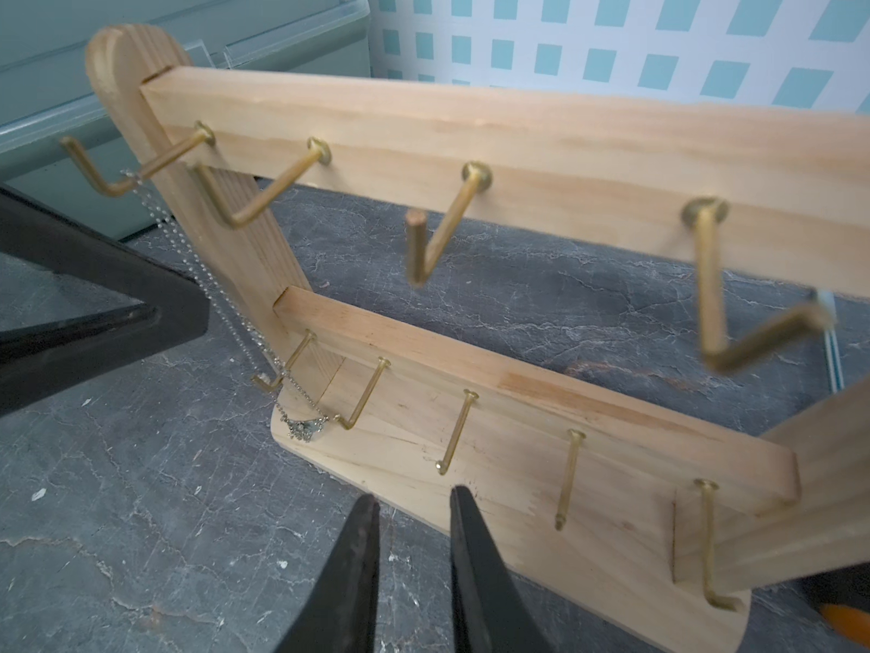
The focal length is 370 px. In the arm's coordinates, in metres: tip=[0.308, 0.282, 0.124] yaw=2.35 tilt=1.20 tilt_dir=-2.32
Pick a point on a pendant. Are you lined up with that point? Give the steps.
Pendant: pixel (305, 427)
Where the gripper would land if lowered vertically: (441, 593)
Offset right in the image: about -0.078 m
Offset up in the image: about 0.075 m
Image right, in the arm's axes = (cos(yaw), sin(yaw)) = (cos(2.35), sin(2.35)) = (-0.703, 0.711)
Image up, in the arm's axes = (-sin(yaw), cos(yaw)) = (-0.711, -0.703)
Move = offset right * image right + offset up * image up = -0.078 * (-0.703, 0.711) + 0.075 * (-0.711, -0.703) = (0.002, -0.108) m
Target = tip + move = (0.308, 0.282) + (0.002, -0.108) = (0.310, 0.174) m
Distance to move = sqrt(0.002^2 + (-0.108)^2) = 0.108 m
Lined up (within 0.02 m)? 0.108 >= 0.02, so no
